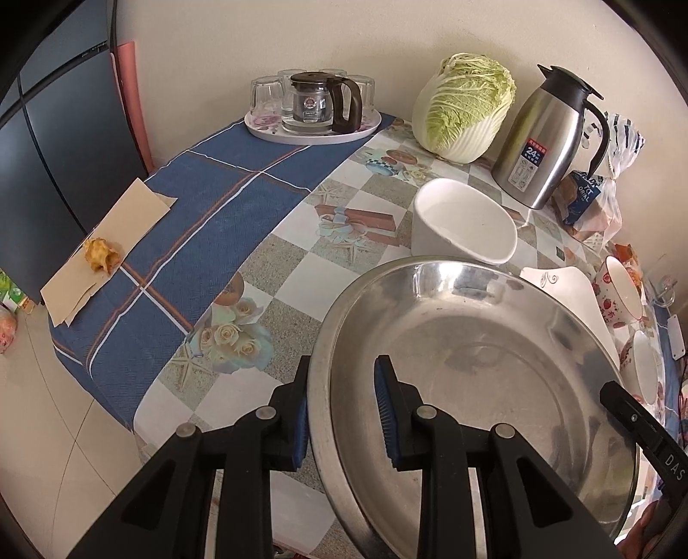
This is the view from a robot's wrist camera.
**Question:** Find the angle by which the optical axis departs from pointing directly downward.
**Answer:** 35°

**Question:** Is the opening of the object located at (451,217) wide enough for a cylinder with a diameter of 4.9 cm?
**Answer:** yes

